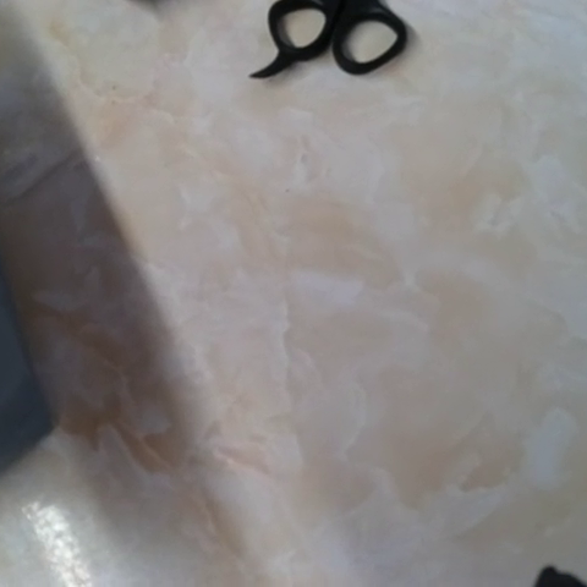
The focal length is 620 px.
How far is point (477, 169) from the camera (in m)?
0.209
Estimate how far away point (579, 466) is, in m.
0.179
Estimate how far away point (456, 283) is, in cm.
20.0
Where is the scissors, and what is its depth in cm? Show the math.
Position in the image: (333, 36)
Opposite edges: (273, 39), (407, 39)
Span in pixels = 407 − 273 = 134 px
True span ≈ 5.2 cm
Distance from the camera = focal length × true span / span in pixels = 620 × 5.2 / 134 = 24.1 cm
